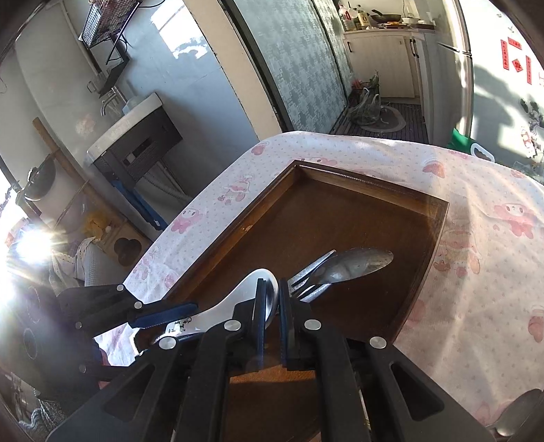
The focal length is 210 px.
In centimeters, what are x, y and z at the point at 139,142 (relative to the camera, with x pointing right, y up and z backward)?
(-51.7, 31.2, -67.3)

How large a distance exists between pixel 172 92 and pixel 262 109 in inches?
13.66

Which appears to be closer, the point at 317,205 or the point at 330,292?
the point at 330,292

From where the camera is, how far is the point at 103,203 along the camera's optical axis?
2.777 feet

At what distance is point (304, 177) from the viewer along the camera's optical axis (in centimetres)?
24.0

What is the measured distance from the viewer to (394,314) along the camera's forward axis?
0.114 m

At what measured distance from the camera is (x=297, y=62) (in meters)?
0.797

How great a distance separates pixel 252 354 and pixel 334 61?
1670mm

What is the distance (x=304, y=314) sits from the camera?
0.088 m

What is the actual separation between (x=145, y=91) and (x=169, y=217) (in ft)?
2.238

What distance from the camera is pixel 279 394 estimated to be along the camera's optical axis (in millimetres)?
107

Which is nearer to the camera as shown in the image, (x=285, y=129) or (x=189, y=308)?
(x=189, y=308)

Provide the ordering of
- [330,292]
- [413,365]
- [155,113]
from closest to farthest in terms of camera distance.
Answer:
[413,365], [330,292], [155,113]

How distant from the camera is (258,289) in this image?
10.7 cm

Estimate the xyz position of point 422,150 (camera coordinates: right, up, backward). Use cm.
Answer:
(19.2, 9.2, -21.1)

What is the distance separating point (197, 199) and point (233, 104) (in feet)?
1.263

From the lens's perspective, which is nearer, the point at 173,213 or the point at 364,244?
the point at 364,244

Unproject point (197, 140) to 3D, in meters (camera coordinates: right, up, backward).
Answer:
(-0.300, 0.328, -0.775)

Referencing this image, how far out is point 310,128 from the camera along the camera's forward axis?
0.979 m

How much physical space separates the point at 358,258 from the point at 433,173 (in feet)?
0.521

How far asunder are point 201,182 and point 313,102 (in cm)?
71.3

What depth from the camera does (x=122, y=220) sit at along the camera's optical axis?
37.55 inches

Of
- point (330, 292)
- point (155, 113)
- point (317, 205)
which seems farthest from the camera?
point (155, 113)
